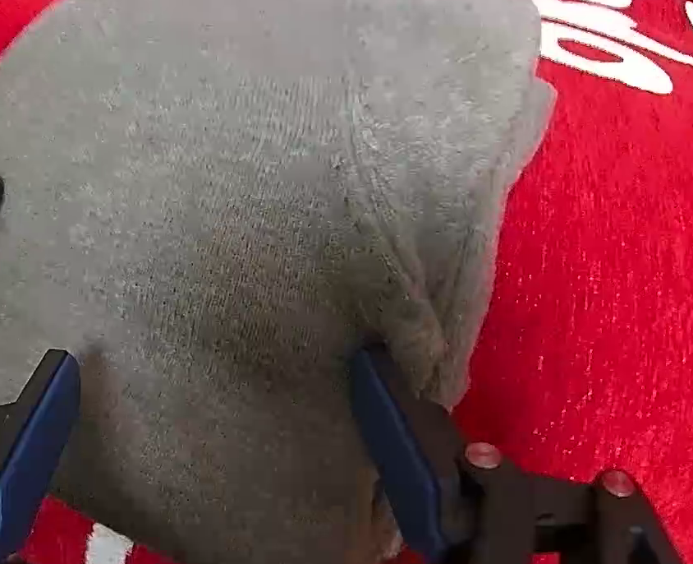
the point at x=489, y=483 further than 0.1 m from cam no
